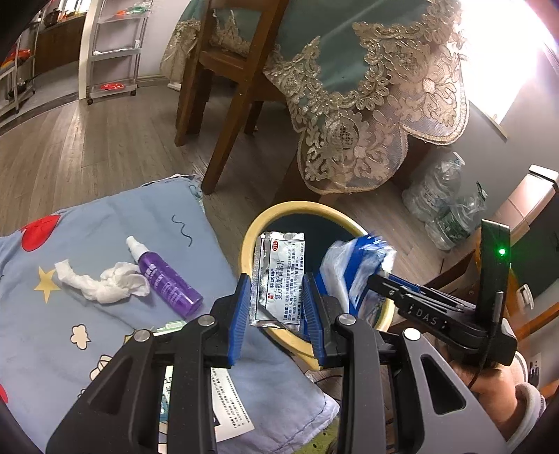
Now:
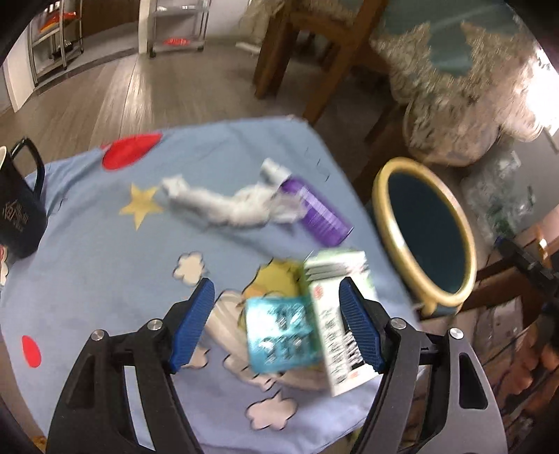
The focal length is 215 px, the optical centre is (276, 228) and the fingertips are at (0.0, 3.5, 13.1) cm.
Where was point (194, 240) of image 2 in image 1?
[81, 312]
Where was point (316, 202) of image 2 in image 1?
[162, 276]
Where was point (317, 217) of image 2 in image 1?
[165, 290]
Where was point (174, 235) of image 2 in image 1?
[68, 308]
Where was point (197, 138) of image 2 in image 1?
[86, 215]
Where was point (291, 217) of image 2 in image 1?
[142, 292]
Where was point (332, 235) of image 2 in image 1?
[180, 306]
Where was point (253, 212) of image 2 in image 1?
[110, 291]
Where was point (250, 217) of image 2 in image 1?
[109, 296]
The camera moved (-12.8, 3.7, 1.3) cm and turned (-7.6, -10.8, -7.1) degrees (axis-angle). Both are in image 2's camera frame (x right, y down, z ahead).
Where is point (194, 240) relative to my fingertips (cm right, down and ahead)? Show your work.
Same point in image 1: (81, 312)
Lens distortion: too large to triangulate
Depth ≈ 19.7 cm
Right of the camera ≈ -8.0 cm
Down from the camera ≈ 1.1 cm
Offset = (right, down, depth) - fingertips = (-8.0, 1.1, 19.7) - (0.0, 3.5, 13.1) = (-8.0, -2.4, 6.6) cm
Would closing now pinch that exact spot? no
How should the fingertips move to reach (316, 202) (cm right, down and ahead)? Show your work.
Same point in image 1: (162, 276)
Lens distortion: too large to triangulate
Depth ≈ 22.1 cm
Right of the camera = (x - centre x) × depth / focal length = (316 - 276) × 22.1 / 215 = 4.1 cm
Down from the camera = (y - centre y) × depth / focal length = (202 - 228) × 22.1 / 215 = -2.7 cm
Offset = (right, down, depth) - fingertips = (4.1, -2.7, 22.1) - (0.0, 3.5, 13.1) = (4.1, -6.2, 9.0) cm
Would closing now pinch that exact spot? no
